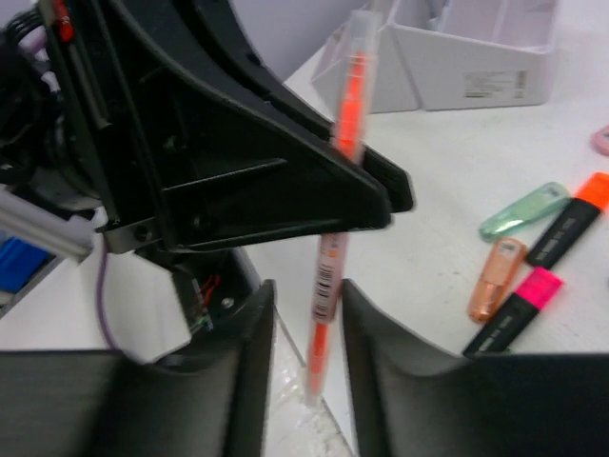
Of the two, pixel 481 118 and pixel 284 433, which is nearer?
pixel 284 433

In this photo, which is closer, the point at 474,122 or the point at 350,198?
the point at 350,198

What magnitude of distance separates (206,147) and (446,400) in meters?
0.115

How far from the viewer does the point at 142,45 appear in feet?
0.403

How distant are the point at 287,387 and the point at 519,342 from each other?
232mm

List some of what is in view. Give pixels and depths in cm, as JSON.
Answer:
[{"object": "pink-and-black highlighter", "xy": [520, 308], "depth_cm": 31.9}, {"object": "green cap", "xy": [523, 210], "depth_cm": 35.9}, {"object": "pen", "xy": [348, 105], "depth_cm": 11.4}, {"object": "orange cap", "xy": [496, 281], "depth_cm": 34.2}]

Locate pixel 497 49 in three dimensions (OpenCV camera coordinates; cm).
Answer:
(18.4, -18.4, 36.8)

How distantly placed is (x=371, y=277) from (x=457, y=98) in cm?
23.9

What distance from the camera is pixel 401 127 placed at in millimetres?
499

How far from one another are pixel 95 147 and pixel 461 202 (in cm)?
36.6

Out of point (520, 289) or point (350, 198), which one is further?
point (520, 289)

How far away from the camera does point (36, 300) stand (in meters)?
0.751

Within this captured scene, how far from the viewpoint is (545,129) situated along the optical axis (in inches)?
15.66

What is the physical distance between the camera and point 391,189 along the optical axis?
0.117 meters

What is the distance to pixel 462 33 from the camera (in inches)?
15.01

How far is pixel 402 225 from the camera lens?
16.96 inches

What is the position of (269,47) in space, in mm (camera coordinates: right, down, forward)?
(-77, -340, 677)

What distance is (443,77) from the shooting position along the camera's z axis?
16.78 inches
